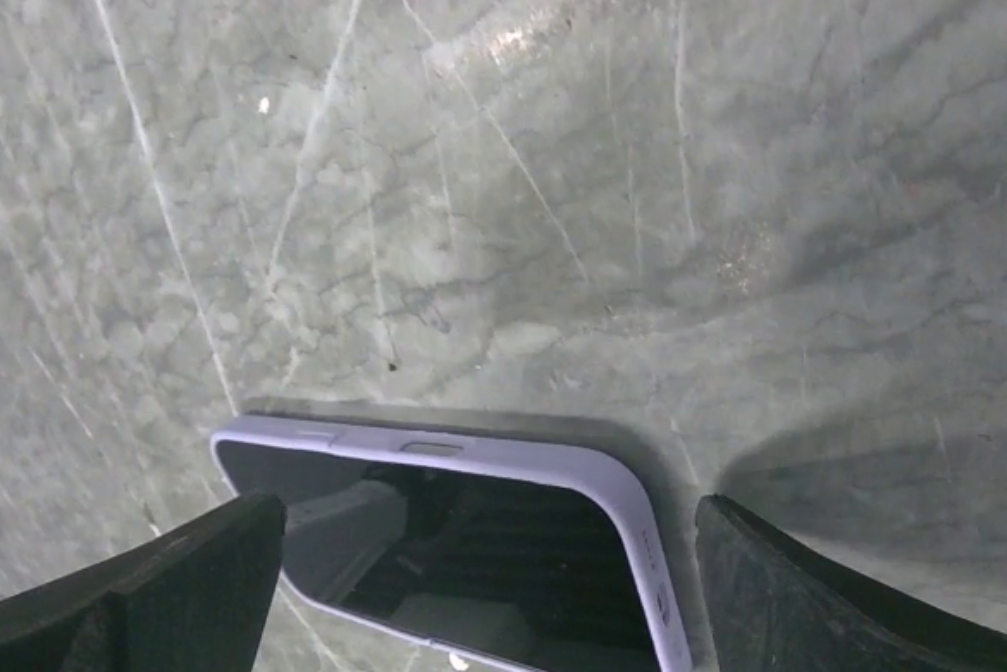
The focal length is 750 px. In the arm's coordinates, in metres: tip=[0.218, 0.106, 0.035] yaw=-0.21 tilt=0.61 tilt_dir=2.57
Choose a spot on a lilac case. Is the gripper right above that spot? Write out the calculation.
Lilac case: pixel (563, 466)
Spot straight below the gripper: (536, 450)
Offset right in the image ≈ 0.006 m
Offset up in the image ≈ -0.001 m
Image right, in the arm's axes = (cos(yaw), sin(yaw)) = (cos(-0.21), sin(-0.21)) = (0.978, -0.208)
Image up, in the arm's axes = (-sin(yaw), cos(yaw)) = (0.208, 0.978)
Move = offset right * image right + offset up * image up = 0.006 * (0.978, -0.208) + (-0.001) * (0.208, 0.978) = (0.006, -0.002) m
Target = tip + move = (0.218, 0.106) + (0.006, -0.002) = (0.224, 0.104) m
Length of the move = sqrt(0.006^2 + (-0.002)^2) = 0.006 m
Lined up (within 0.02 m)? 0.006 < 0.02, so yes
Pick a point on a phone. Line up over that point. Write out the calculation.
Phone: pixel (472, 541)
Spot straight below the gripper: (536, 450)
Offset right in the image ≈ -0.017 m
Offset up in the image ≈ -0.036 m
Image right, in the arm's axes = (cos(yaw), sin(yaw)) = (cos(-0.21), sin(-0.21)) = (0.978, -0.208)
Image up, in the arm's axes = (-sin(yaw), cos(yaw)) = (0.208, 0.978)
Move = offset right * image right + offset up * image up = -0.017 * (0.978, -0.208) + (-0.036) * (0.208, 0.978) = (-0.024, -0.032) m
Target = tip + move = (0.218, 0.106) + (-0.024, -0.032) = (0.194, 0.074) m
Length of the move = sqrt((-0.024)^2 + (-0.032)^2) = 0.040 m
Lined up to begin with (within 0.02 m)? 0.040 >= 0.02, so no
